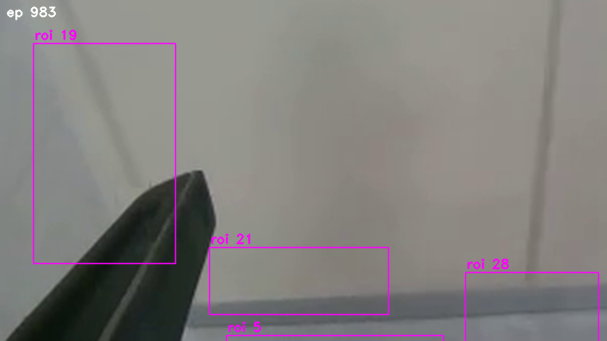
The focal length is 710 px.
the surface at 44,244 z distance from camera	618 millimeters
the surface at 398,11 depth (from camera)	570 millimeters
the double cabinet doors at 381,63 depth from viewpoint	601 millimeters
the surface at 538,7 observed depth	556 millimeters
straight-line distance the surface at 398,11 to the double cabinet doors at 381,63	49 millimeters
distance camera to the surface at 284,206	710 millimeters
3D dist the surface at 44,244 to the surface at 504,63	410 millimeters
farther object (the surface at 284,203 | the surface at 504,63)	the surface at 284,203
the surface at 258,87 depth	625 millimeters
